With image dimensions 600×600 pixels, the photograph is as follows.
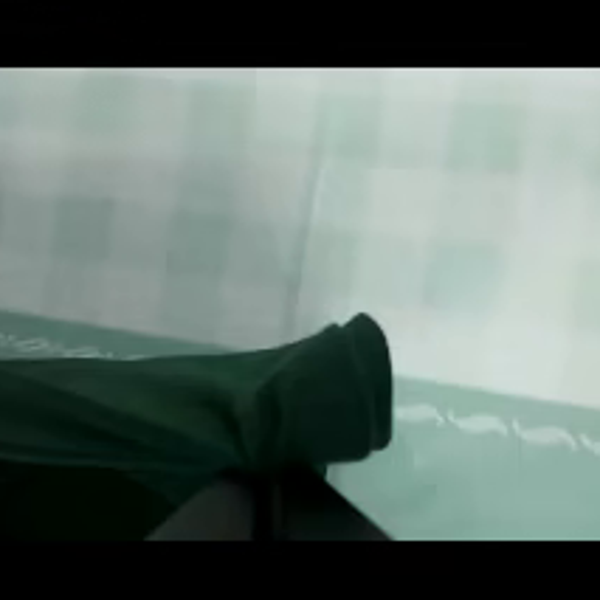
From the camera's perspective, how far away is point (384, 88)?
400mm

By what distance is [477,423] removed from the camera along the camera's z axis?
374 millimetres

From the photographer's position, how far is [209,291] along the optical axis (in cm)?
40.5

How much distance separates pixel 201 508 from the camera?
0.142 m

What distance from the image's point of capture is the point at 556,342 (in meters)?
0.372

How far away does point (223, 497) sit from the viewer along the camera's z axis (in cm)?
14.9

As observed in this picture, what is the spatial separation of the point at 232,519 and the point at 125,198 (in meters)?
0.319

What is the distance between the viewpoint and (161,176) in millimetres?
416

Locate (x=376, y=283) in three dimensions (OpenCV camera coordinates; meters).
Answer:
(0.045, -0.010, 0.389)

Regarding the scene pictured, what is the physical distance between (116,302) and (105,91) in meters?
0.141

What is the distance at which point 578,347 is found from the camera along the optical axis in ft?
1.213

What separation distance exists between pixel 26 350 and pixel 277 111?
0.226 metres

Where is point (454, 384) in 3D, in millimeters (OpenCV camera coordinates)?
(89, 49, 377)

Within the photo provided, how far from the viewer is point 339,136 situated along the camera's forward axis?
40.2 centimetres

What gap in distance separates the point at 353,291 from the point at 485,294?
0.075 metres

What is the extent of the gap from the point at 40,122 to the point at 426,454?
33.0 cm

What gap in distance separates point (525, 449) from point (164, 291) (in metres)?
0.235

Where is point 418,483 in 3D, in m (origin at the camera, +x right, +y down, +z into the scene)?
(0.069, 0.107, 0.376)
